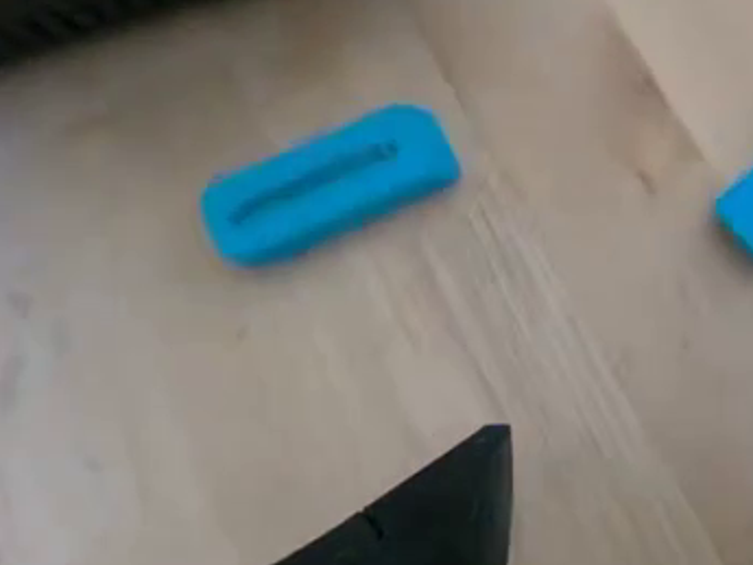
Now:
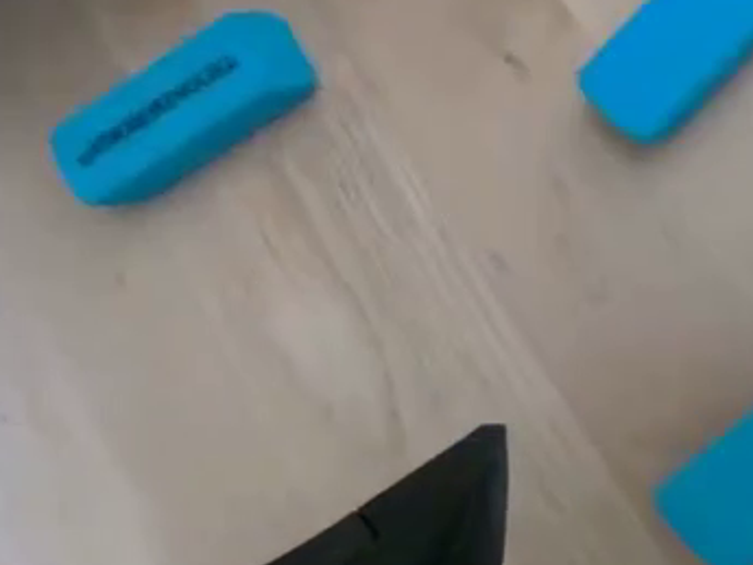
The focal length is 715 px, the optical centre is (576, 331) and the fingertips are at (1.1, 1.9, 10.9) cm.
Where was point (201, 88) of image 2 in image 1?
[358, 167]
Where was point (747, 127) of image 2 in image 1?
out of view
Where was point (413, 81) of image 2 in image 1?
[550, 183]
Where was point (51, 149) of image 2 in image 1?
[202, 205]
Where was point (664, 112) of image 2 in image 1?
out of view
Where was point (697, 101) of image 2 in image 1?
out of view
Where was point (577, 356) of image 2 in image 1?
[692, 444]
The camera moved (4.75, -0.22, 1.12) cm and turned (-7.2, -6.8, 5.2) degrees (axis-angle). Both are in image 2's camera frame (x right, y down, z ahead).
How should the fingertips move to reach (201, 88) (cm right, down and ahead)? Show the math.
In image 1: (358, 167)
Lens distortion: small
Corrected for the turn = (358, 167) rotated by (7.2, 6.8, -5.2) degrees = (424, 93)
Disparity in x = 424 - 201 = 223 px
Pixels from centre = 424 - 576 = -152 px
Depth = (focal length * move right - pixels from centre * move ahead) / disparity = (715 * 4.75 - (-152) * 1.12) / 223 = (3396.25 - (-170.24)) / 223 = 3566.49 / 223 = 16.0 cm
Right of the camera = (x - centre x) * depth / focal length = (201 - 576) * 16.0 / 715 = -8.4 cm
Down from the camera = (y - centre y) * depth / focal length = (88 - 331) * 16.0 / 715 = -5.4 cm
Offset = (right, down, depth) - fingertips = (-8.4, -5.4, 16.0) - (1.1, 1.9, 10.9) = (-9.5, -7.3, 5.1) cm
Between the fingers? no
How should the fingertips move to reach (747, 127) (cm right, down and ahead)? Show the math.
In image 1: out of view, so can't triangulate
Estimated depth ~ 15.0 cm
Right of the camera = (x - centre x) * depth / focal length = (747 - 576) * 15.0 / 715 = 3.6 cm
Down from the camera = (y - centre y) * depth / focal length = (127 - 331) * 15.0 / 715 = -4.3 cm
Offset = (right, down, depth) - fingertips = (3.6, -4.3, 15.0) - (1.1, 1.9, 10.9) = (2.5, -6.2, 4.1) cm
Between the fingers? no
